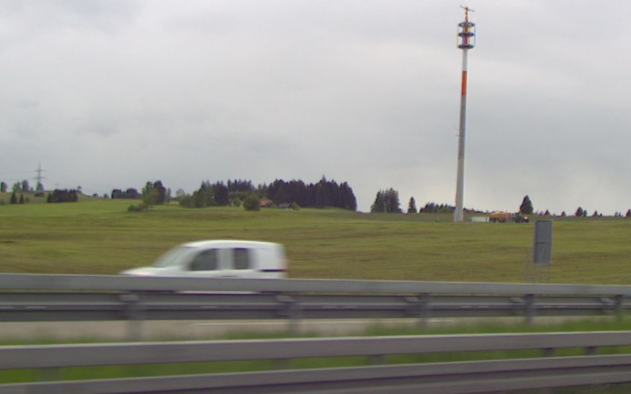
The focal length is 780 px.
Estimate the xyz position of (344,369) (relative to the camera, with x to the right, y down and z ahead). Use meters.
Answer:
(0.26, 1.47, 6.81)

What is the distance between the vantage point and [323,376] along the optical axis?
21.9 feet

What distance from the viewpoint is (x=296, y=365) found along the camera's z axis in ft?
24.2

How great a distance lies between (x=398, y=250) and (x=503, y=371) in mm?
70332

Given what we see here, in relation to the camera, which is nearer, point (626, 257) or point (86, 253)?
point (86, 253)

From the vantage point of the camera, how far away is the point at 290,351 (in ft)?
22.5

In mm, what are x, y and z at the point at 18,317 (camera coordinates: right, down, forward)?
(-3193, 1248, 8418)

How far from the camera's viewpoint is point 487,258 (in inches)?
2918

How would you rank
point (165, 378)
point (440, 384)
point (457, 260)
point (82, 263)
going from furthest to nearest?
point (457, 260) > point (82, 263) > point (440, 384) > point (165, 378)

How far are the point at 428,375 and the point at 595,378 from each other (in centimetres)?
225

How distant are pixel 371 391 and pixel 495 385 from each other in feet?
4.84

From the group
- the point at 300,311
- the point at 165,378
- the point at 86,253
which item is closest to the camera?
the point at 165,378

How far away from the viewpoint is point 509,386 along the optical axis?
775cm

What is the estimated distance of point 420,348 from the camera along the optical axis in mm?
7555

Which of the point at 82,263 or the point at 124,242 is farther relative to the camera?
the point at 124,242

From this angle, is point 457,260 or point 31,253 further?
point 457,260

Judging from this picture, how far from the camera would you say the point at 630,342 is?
8.99m

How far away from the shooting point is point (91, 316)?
8.79 m

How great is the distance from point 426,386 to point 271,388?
1.58 meters

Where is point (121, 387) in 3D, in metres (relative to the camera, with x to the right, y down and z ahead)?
(-1.47, 1.39, 5.86)

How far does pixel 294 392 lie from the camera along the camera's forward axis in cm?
653

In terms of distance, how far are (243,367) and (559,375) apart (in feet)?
11.1

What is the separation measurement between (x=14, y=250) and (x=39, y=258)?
5.27 m
